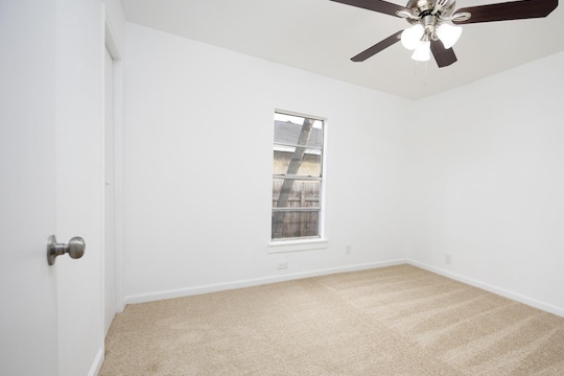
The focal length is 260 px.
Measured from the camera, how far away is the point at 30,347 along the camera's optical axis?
2.16ft

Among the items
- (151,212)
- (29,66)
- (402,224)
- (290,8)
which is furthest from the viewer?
(402,224)

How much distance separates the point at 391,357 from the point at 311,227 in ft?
6.41

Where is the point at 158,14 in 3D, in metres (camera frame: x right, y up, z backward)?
(-1.05, 1.50, -2.39)

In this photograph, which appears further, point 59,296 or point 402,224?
point 402,224

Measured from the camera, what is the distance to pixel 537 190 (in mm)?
2584

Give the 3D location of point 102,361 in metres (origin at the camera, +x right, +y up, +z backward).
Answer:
(-1.16, -1.14, -1.73)

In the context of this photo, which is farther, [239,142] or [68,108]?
[239,142]

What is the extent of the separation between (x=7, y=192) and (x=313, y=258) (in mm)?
3129

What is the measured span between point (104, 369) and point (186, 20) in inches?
109

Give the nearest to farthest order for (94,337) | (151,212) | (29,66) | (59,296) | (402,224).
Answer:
(29,66)
(59,296)
(94,337)
(151,212)
(402,224)

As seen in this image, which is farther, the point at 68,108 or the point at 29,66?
the point at 68,108

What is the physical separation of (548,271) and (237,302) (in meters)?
3.23

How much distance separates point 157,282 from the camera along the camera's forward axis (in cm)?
265

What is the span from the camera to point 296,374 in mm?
1608

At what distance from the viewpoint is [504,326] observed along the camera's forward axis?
2.13 meters

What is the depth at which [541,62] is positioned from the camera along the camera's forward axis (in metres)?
2.59

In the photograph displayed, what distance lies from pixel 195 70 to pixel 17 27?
2.32 metres

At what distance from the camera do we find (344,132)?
3582 mm

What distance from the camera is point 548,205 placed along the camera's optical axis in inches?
97.8

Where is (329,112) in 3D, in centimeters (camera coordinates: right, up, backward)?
(66, 101, -348)

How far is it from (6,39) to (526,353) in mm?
3100

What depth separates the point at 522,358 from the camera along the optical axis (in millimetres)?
1711
